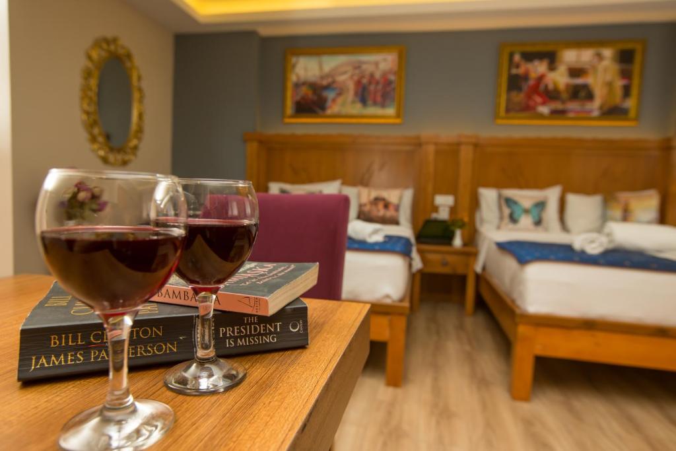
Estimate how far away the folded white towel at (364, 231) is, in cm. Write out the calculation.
Edges: (347, 227), (385, 236)
Real size ≈ 23.0 cm
Size in pixels = √((385 − 347)² + (236 − 227)²) = 39 px
Focal length ≈ 420 px
Depth = focal length × real size ÷ size in pixels = 420 × 23.0 ÷ 39 = 247.7 cm
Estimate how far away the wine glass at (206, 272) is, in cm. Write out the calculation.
Edges: (221, 179), (203, 394)
Real size ≈ 22.8 cm
Size in pixels = √((221 − 203)² + (394 − 179)²) = 216 px
Depth = focal length × real size ÷ size in pixels = 420 × 22.8 ÷ 216 = 44.3 cm
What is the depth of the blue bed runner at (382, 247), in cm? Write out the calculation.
Edges: (346, 240), (413, 248)
Real size ≈ 37.5 cm
Size in pixels = √((413 − 346)² + (248 − 240)²) = 67 px
Depth = focal length × real size ÷ size in pixels = 420 × 37.5 ÷ 67 = 235.1 cm
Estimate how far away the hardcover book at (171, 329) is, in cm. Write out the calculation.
Edges: (18, 342), (306, 305)
Real size ≈ 32.6 cm
Size in pixels = √((306 − 18)² + (342 − 305)²) = 290 px
Depth = focal length × real size ÷ size in pixels = 420 × 32.6 ÷ 290 = 47.2 cm
